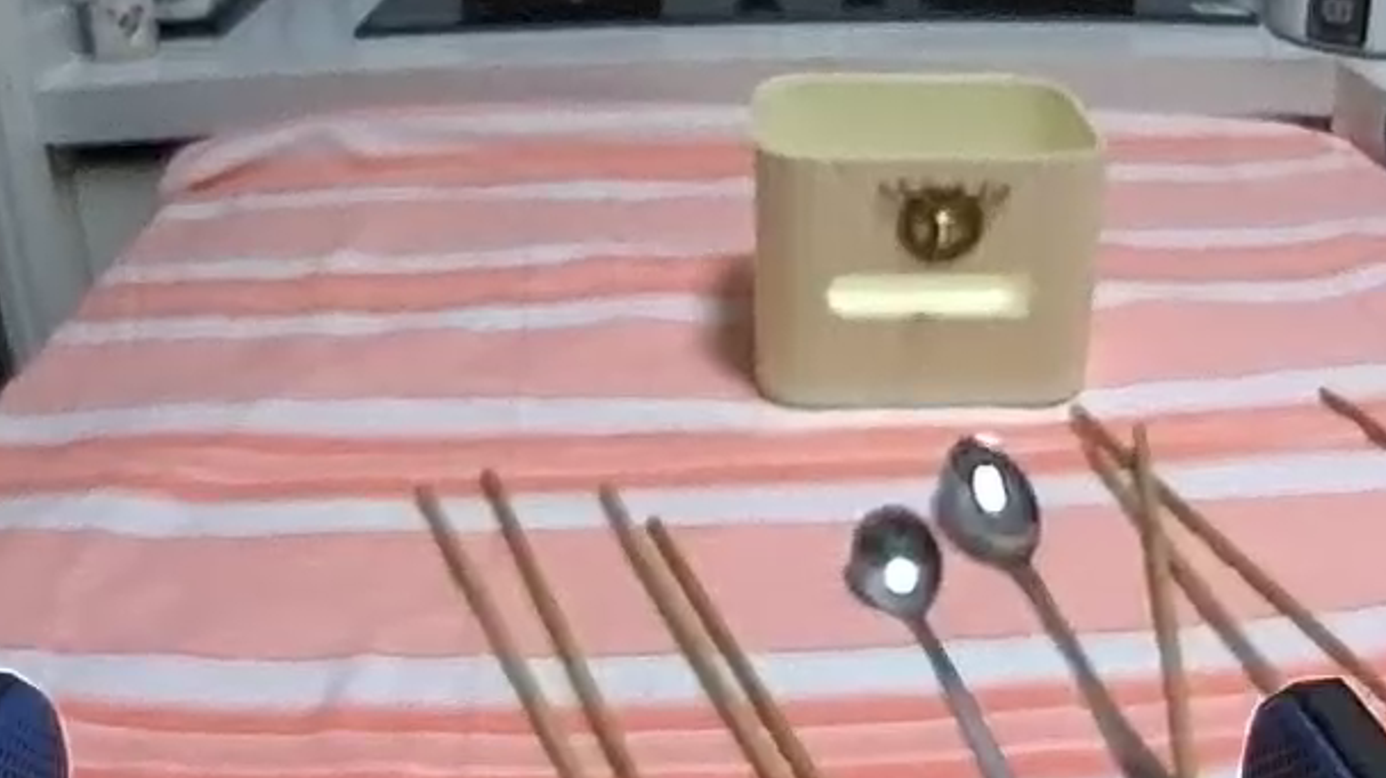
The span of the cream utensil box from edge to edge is 16 centimetres.
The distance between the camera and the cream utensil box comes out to 62 centimetres.
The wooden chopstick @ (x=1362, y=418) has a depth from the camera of 62 centimetres.
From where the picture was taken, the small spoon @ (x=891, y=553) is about 53 centimetres away.
